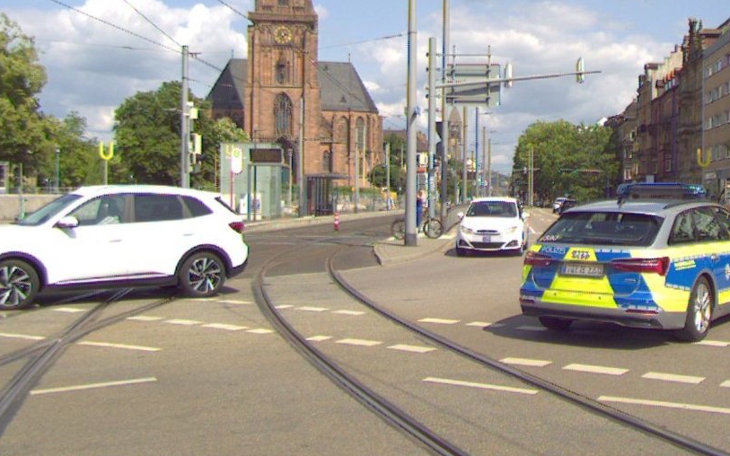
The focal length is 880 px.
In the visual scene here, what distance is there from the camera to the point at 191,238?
44.7ft

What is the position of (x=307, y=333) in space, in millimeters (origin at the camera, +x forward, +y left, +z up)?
(9614, 589, -1072)

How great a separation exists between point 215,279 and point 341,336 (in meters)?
4.79

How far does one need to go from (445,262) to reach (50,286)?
825 cm

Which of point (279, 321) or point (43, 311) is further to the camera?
point (43, 311)

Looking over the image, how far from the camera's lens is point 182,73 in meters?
37.0

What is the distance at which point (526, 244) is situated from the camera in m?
8.89

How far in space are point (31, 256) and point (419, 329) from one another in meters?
5.71

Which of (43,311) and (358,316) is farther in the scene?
(43,311)

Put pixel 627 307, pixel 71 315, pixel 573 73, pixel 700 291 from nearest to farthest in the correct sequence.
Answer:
pixel 627 307, pixel 700 291, pixel 71 315, pixel 573 73

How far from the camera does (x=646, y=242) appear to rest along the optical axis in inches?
328

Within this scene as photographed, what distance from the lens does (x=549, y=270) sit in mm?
8819

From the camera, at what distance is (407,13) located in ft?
82.4

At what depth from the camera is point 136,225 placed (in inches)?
520

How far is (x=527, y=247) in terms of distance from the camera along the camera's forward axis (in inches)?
348

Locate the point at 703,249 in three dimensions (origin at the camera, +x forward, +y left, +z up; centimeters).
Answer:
(908, -360, -23)

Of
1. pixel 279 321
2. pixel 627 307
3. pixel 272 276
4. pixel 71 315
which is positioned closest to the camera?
pixel 627 307

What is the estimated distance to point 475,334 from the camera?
9.30 meters

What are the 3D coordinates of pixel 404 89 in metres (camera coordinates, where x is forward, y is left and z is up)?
(25.21, -1.17, 3.81)

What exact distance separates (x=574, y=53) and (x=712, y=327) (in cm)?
2362

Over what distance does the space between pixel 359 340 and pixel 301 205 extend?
161 feet

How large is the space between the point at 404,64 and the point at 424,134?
707cm
